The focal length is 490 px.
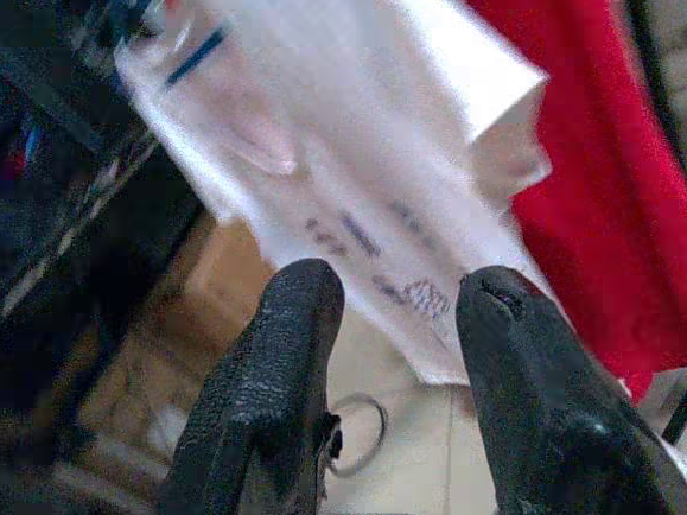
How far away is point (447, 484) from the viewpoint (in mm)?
861

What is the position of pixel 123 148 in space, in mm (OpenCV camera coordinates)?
(-453, -224, 997)

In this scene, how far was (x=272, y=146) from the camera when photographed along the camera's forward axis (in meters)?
0.431

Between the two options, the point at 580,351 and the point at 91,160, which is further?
the point at 91,160

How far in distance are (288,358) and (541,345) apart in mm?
36

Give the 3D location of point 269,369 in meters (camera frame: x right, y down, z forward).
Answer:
(-0.010, 0.015, 0.065)

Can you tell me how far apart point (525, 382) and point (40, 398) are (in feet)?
3.735

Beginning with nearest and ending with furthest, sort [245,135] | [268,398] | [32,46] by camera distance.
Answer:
[268,398], [245,135], [32,46]

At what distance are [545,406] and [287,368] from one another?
0.034m

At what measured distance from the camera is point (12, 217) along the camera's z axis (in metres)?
0.983

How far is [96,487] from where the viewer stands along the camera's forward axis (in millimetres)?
958

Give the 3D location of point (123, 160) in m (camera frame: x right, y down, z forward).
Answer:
(-0.448, -0.198, 0.985)

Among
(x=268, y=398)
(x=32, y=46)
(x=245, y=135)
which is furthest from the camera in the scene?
(x=32, y=46)

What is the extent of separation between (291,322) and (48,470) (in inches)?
43.49

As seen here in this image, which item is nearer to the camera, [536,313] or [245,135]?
[536,313]

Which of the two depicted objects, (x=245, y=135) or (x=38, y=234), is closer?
(x=245, y=135)

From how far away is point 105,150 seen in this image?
964 millimetres

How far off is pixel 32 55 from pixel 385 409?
3.260 feet

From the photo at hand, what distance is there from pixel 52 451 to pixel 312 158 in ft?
2.973

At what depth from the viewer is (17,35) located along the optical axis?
0.907 metres

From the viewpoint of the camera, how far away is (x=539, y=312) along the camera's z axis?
7.6cm

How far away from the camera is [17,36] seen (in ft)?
2.975

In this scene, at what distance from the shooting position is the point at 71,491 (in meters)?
0.958
